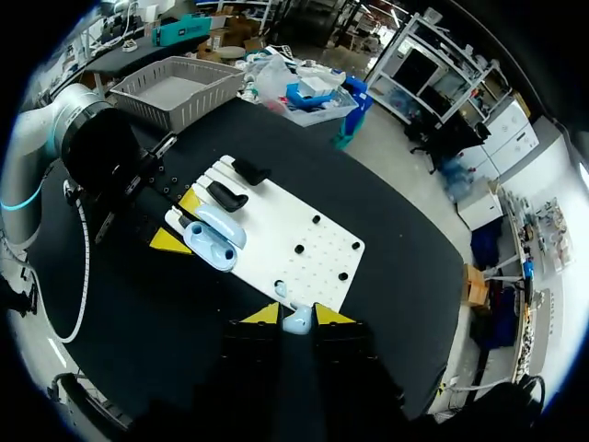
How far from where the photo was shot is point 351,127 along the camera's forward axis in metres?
1.174

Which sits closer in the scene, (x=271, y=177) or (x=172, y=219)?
(x=172, y=219)

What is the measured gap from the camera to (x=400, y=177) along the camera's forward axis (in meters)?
1.775

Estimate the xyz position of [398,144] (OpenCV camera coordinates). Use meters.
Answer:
(1.267, -1.111, 2.064)

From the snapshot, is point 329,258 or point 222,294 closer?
point 222,294

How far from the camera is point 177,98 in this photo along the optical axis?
1.161 ft

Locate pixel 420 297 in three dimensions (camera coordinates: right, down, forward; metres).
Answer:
(0.259, 0.142, 0.338)

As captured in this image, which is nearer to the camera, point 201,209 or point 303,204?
point 201,209

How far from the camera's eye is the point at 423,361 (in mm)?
284

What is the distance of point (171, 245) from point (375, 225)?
348mm

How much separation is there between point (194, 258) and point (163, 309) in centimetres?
9.1

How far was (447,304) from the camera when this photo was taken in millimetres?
359

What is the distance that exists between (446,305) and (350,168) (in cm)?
42.0

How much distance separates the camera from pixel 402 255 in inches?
14.22

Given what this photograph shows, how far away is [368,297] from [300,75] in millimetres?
1125

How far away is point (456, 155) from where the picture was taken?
180.7 centimetres

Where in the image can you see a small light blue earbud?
[296, 322]

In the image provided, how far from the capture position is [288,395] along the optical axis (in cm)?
20.8

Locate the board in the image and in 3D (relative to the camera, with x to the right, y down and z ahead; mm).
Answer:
(313, 222), at (24, -14, 315)
